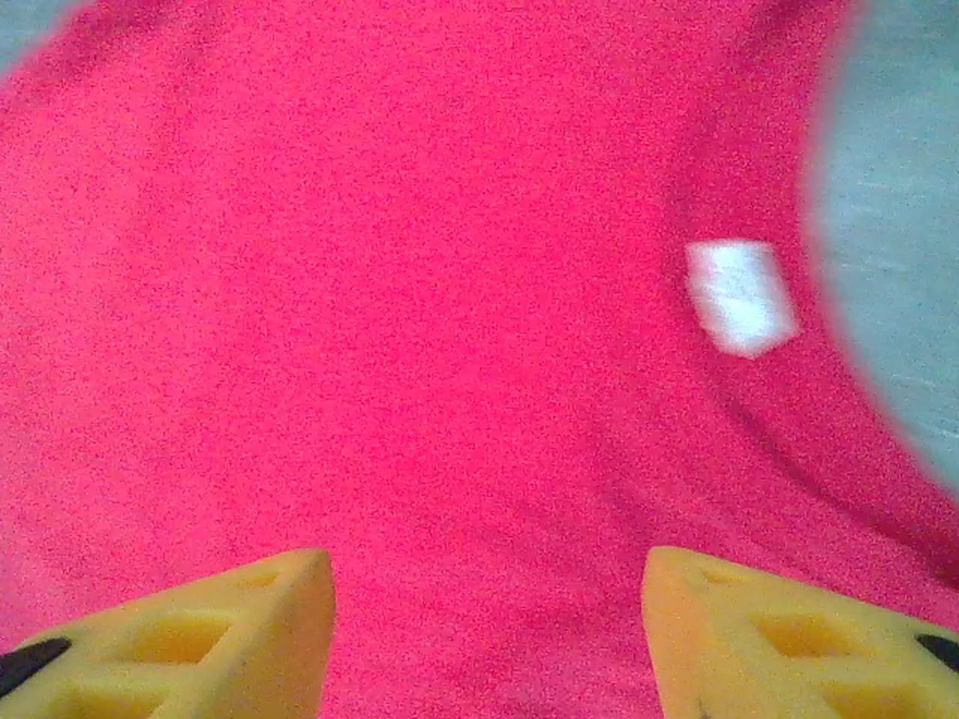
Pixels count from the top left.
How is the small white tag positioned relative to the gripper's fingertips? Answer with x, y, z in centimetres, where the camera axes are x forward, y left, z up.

(7.5, -7.2, 5.3)

